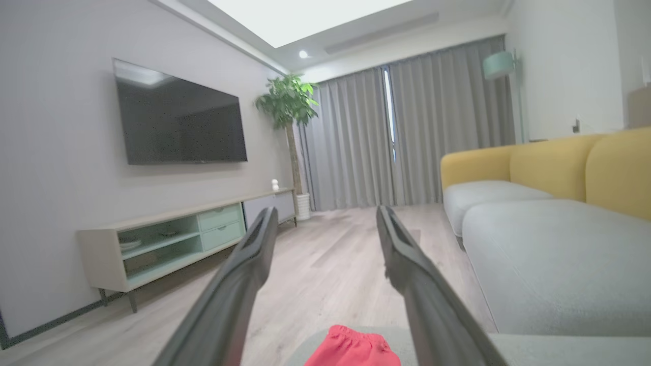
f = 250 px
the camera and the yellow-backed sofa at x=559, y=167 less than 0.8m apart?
no
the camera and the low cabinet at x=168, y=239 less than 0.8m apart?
no
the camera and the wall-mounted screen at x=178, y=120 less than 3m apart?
yes
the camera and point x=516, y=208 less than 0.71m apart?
no
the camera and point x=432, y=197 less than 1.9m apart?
no
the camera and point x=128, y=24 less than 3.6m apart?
yes
